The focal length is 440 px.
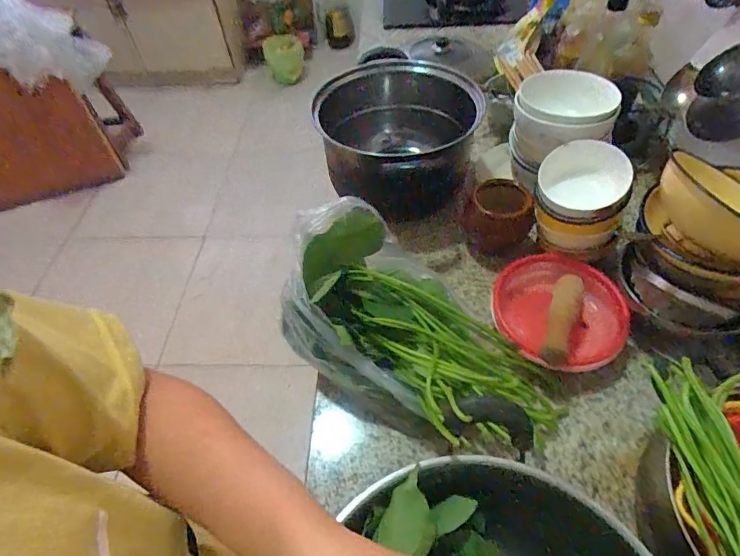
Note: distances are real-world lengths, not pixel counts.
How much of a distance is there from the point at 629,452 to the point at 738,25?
60.3 centimetres

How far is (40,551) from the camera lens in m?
0.194

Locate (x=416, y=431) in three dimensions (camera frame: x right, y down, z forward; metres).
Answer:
(0.059, 0.195, 0.554)

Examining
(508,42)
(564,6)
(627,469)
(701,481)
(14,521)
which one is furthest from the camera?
(508,42)

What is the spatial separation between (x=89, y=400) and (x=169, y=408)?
5.6cm

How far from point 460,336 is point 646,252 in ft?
0.847

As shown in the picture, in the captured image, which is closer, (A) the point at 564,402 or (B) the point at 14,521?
(B) the point at 14,521

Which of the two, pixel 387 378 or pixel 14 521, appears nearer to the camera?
pixel 14 521

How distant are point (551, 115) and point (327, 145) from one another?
1.135ft

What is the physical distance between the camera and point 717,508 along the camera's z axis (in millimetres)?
370

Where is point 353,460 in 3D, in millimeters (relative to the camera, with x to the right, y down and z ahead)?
(-20, 228, 547)

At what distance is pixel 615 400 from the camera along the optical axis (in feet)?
1.866

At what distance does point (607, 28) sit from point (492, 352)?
63.6 cm

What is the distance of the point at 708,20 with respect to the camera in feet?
2.099

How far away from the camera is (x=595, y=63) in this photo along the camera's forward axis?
826mm

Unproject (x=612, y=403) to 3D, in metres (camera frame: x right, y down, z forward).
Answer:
(0.319, 0.164, 0.567)

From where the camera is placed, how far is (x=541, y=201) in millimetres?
642

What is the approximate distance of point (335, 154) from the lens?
27.80 inches

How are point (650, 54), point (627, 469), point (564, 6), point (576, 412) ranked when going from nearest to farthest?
point (627, 469)
point (576, 412)
point (650, 54)
point (564, 6)

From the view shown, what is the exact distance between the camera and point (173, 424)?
0.301m

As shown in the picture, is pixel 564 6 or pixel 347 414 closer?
pixel 347 414

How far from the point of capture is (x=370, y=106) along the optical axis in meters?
0.871

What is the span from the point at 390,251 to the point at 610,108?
37.7 centimetres
